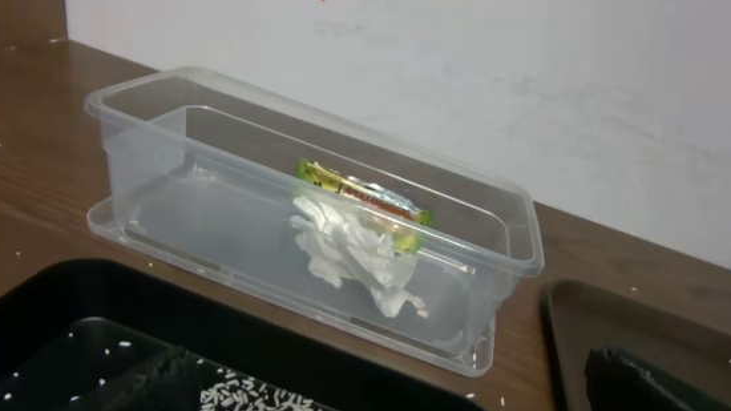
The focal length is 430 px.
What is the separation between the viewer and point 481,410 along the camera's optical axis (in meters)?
0.24

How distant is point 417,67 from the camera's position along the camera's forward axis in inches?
21.93

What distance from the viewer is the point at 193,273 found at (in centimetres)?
32.4

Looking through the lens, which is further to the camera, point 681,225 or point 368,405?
point 681,225

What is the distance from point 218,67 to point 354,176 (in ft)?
1.08

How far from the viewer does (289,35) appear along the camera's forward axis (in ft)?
1.88

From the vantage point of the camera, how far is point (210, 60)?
2.000 ft

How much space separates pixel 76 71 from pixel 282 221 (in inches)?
17.81

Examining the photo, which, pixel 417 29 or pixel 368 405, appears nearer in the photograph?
pixel 368 405

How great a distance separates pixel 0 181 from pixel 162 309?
0.701 ft

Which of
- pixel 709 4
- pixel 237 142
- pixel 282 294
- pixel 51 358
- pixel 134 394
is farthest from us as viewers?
pixel 709 4

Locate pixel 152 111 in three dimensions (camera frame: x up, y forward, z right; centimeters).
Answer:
(7.4, 35.2, -16.8)

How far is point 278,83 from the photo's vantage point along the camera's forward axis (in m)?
0.60

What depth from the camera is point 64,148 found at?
16.59 inches

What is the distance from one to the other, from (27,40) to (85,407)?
0.71m

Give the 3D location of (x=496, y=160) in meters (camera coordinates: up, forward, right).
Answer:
(0.063, 0.595, 0.183)

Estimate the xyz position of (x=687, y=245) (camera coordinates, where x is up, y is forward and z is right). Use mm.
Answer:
(-58, 598, 472)

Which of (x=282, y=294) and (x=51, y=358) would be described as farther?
(x=282, y=294)

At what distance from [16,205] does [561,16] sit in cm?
56.6

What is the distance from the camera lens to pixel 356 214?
0.890 feet

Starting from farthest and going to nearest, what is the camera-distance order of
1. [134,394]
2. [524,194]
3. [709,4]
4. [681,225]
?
[681,225], [709,4], [524,194], [134,394]

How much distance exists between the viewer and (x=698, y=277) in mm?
546

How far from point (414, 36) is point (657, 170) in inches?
14.62
